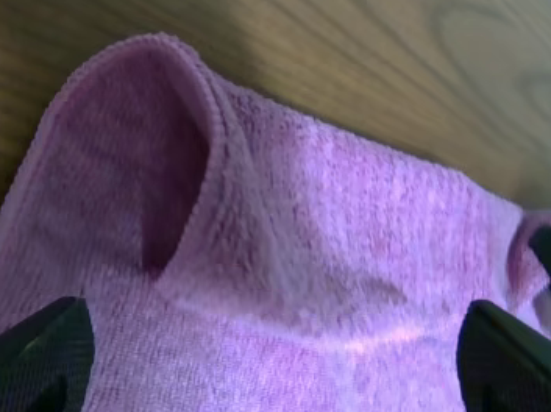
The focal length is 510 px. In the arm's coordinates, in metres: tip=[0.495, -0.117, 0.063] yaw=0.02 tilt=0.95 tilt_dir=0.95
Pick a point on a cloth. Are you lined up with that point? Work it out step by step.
Cloth: pixel (170, 155)
Going straight down, the gripper lands at: (128, 309)
Error right in the picture ≈ 0.011 m
Error up in the picture ≈ 0.046 m
Picture right, in the arm's axes = (cos(yaw), sin(yaw)) = (cos(0.02), sin(0.02)) = (1.000, 0.020)
Picture up, in the arm's axes = (-sin(yaw), cos(yaw)) = (-0.020, 1.000)
Move = error right · picture right + error up · picture up = 0.011 · (1.000, 0.020) + 0.046 · (-0.020, 1.000) = (0.010, 0.046) m
Goal = tip + move = (0.495, -0.117) + (0.010, 0.046) = (0.505, -0.071) m
Distance to move = √(0.010² + 0.046²) = 0.047 m
Lined up (within 0.02 m)? 0.047 ≥ 0.02, so no
